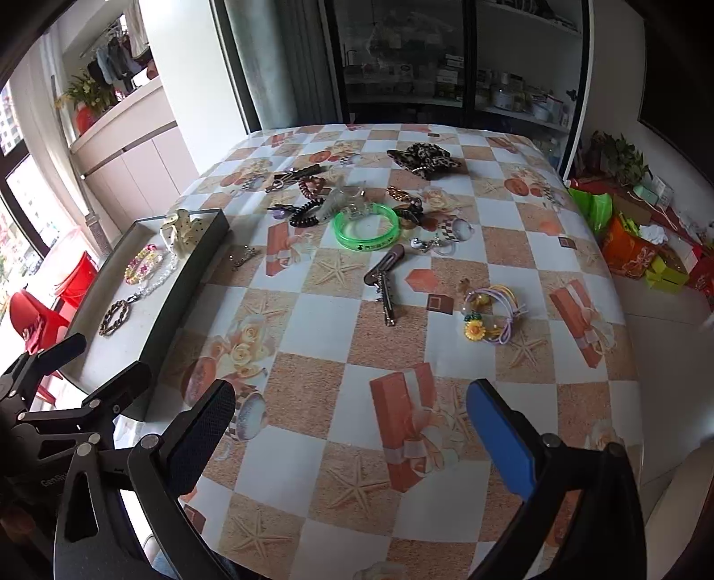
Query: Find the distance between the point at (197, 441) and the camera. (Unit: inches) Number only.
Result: 2.9
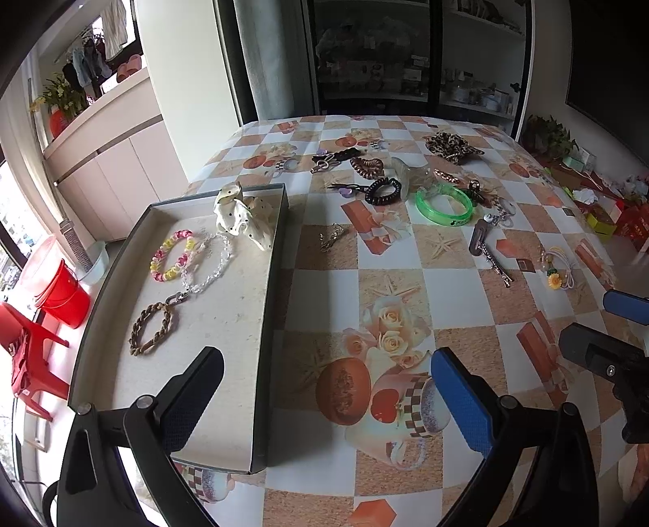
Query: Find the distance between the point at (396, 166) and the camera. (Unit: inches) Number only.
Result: 12.7
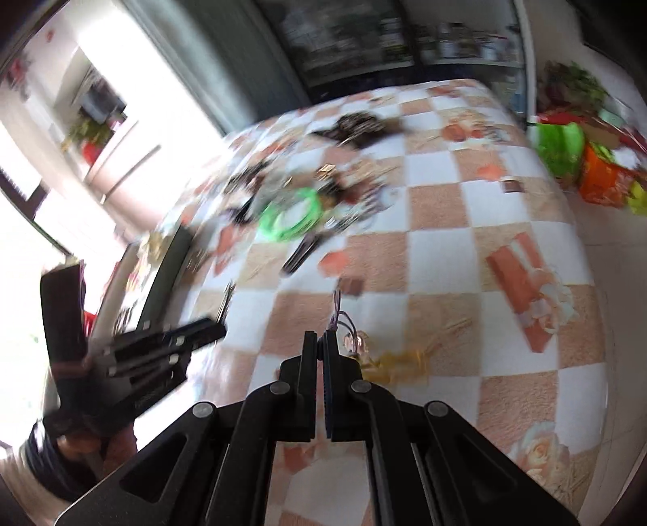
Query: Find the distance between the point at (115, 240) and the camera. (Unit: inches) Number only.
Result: 55.0
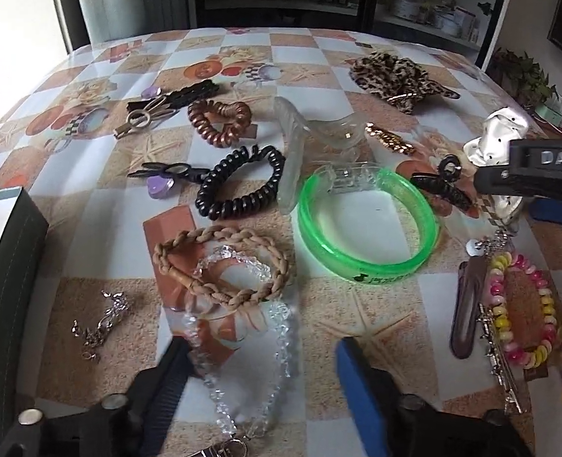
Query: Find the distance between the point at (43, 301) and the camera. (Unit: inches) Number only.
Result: 4.8
